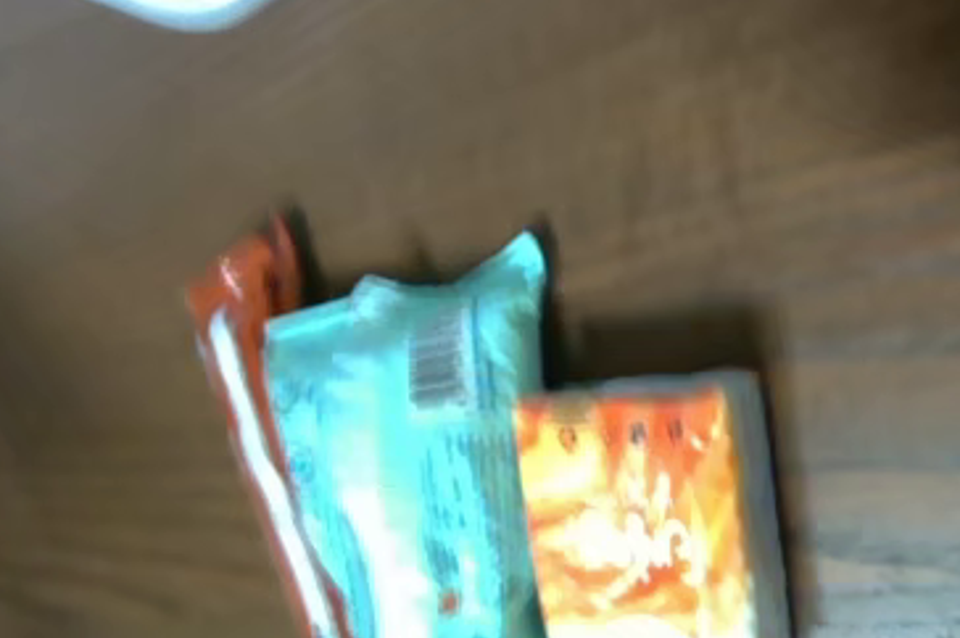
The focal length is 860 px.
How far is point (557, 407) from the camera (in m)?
0.186
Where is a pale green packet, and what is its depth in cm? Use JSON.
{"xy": [404, 362], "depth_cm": 20.6}
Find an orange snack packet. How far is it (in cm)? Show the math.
Location: (644, 452)
Edges: (539, 576), (777, 545)
Apparent size = √((777 − 539)² + (576 − 545)²) = 240 px
Physical size ≈ 5.3 cm
Distance from the camera = focal length × physical size ÷ apparent size = 860 × 5.3 ÷ 240 = 19.0 cm
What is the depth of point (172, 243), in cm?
28.4
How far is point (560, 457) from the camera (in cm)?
18.6
